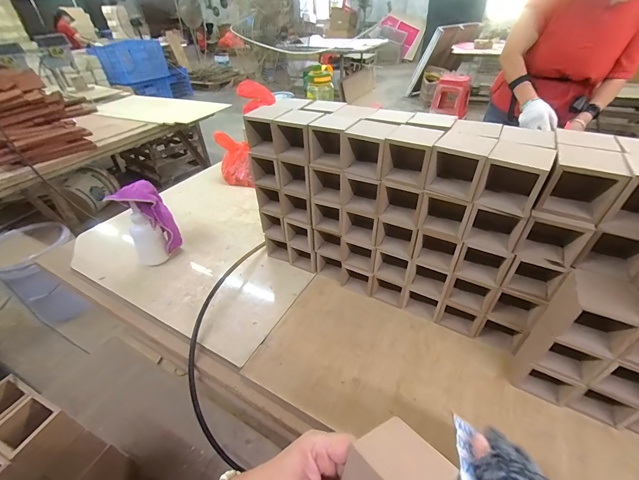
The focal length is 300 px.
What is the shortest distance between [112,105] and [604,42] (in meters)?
2.33

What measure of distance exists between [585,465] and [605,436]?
0.184 feet

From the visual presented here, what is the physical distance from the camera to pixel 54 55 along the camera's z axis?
1.71 meters

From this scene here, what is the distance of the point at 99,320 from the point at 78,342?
13.0 centimetres

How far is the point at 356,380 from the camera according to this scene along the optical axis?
443mm

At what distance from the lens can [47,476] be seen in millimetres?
396

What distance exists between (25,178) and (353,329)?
132.8 centimetres

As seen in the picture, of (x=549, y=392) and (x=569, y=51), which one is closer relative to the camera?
(x=549, y=392)

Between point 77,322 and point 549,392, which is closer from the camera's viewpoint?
point 549,392

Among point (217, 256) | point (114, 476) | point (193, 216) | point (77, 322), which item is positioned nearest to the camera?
point (114, 476)

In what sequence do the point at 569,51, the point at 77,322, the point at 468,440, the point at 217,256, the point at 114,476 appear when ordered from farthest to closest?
the point at 77,322, the point at 569,51, the point at 217,256, the point at 114,476, the point at 468,440

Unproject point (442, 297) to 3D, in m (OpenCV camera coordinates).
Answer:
(0.198, 0.092, 0.478)

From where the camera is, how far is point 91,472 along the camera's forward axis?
0.45 metres

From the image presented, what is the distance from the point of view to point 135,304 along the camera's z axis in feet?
1.88

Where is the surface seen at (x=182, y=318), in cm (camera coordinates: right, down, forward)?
(-24.8, 14.2, 53.9)

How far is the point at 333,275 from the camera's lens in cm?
61.1

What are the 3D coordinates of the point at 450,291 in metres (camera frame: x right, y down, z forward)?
(0.207, 0.081, 0.470)

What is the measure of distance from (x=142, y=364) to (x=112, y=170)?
2184 mm

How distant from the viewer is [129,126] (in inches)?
54.70

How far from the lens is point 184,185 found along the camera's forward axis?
0.92 m

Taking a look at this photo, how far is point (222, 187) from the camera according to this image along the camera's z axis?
0.88 m

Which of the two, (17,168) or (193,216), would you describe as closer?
(193,216)

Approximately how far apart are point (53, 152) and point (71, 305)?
2.240 ft
